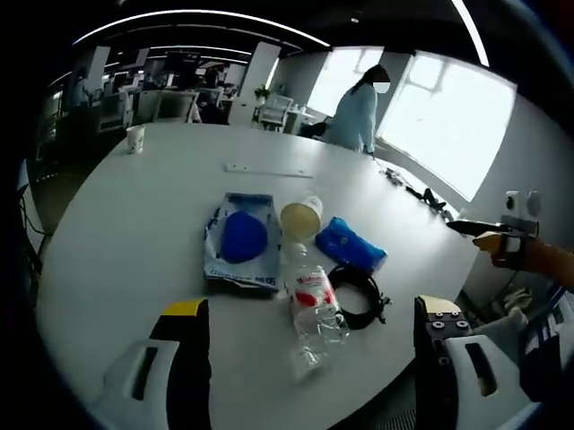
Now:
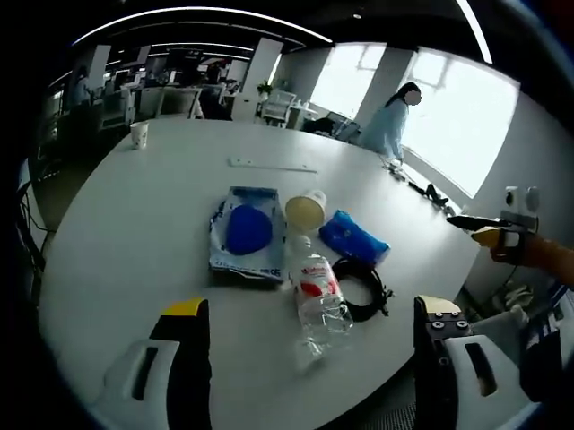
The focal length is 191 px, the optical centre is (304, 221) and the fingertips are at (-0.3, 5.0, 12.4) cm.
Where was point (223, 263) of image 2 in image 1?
[218, 272]
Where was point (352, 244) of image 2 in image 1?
[349, 251]
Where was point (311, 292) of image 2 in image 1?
[306, 302]
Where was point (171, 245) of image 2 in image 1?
[166, 252]
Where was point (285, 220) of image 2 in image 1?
[281, 228]
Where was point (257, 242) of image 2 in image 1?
[252, 250]
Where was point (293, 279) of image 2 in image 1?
[289, 289]
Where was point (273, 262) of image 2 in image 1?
[269, 271]
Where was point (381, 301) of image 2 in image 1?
[378, 308]
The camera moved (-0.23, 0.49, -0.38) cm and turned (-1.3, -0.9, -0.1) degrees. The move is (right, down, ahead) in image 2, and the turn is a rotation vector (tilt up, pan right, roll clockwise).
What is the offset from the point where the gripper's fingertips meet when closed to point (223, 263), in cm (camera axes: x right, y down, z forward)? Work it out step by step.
In image 1: (218, 272)
Lens distortion: small
Without the rotation = (218, 272) rotated by (1.3, 0.9, 0.1) degrees = (222, 267)
Parallax in y = 267 − 263 = 4 px, too small to triangulate
Depth by eye ≈ 23.4 cm
Right of the camera ≈ -10.9 cm
Down from the camera ≈ 5.7 cm
From the fingertips = (right, down, depth) − fingertips = (-10.9, 5.7, 23.4) − (-0.3, 5.0, 12.4) = (-10.6, 0.7, 11.0) cm
Is that point where the fingertips would close? no
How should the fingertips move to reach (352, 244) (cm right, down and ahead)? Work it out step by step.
In image 1: (349, 251)
Lens distortion: small
Without the rotation = (349, 251) rotated by (1.3, 0.9, 0.1) degrees = (352, 247)
Parallax in y = 247 − 244 = 3 px, too small to triangulate
Depth by eye ≈ 36.3 cm
Right of the camera ≈ 9.4 cm
Down from the camera ≈ 4.5 cm
From the fingertips = (right, down, depth) − fingertips = (9.4, 4.5, 36.3) − (-0.3, 5.0, 12.4) = (9.7, -0.5, 23.9) cm
Is that point where the fingertips would close? no
